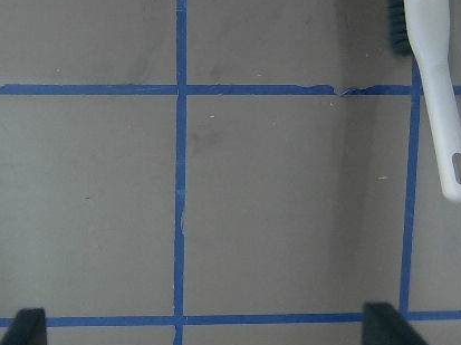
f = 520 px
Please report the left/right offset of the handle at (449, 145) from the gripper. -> Estimate: 23.8 cm to the right.
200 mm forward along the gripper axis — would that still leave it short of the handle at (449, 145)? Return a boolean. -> True
